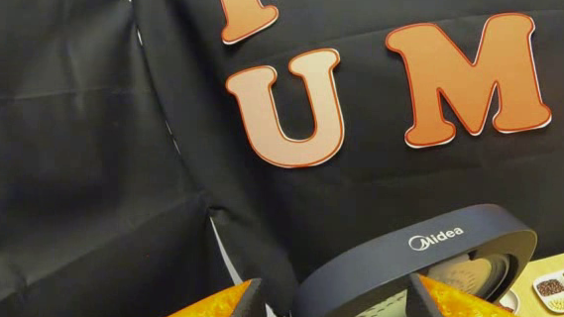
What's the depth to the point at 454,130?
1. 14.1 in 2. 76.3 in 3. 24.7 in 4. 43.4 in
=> 3. 24.7 in
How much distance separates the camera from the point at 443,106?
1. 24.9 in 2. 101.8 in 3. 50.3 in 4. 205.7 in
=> 1. 24.9 in
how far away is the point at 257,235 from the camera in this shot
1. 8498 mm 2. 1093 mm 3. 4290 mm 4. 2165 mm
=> 2. 1093 mm
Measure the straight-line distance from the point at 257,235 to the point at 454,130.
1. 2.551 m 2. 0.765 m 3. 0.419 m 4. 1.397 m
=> 2. 0.765 m
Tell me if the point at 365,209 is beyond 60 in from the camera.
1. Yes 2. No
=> 2. No
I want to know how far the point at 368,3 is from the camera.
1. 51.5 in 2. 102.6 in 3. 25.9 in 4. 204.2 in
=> 3. 25.9 in
